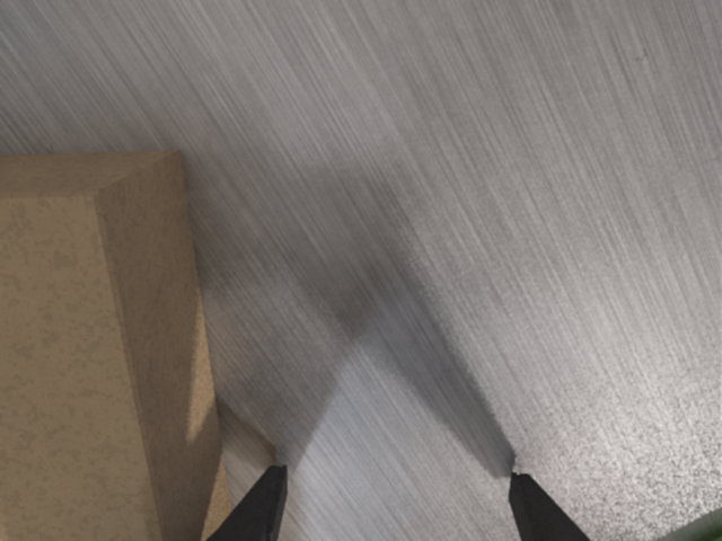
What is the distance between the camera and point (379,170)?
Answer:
In camera coordinates, point (379,170) has a depth of 13.9 centimetres.
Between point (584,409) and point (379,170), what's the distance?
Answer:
The segment joining point (584,409) and point (379,170) has a length of 9.1 centimetres.
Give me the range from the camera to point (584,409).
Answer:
By my estimate, point (584,409) is 16.2 centimetres from the camera.
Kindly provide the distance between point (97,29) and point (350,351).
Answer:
As the crow flies, point (97,29) to point (350,351) is 10.0 centimetres.
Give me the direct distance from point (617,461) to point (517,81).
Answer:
Going straight from point (617,461) to point (517,81) covers 11.4 centimetres.
